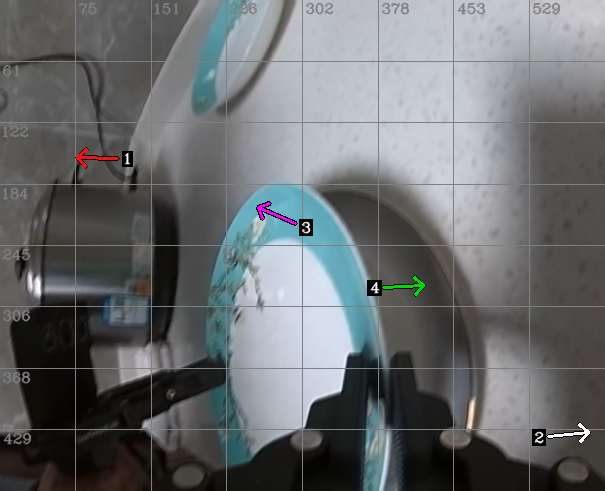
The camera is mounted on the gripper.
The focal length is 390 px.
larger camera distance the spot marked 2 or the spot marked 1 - The spot marked 1
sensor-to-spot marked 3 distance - 194 millimeters
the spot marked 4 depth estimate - 172 millimeters
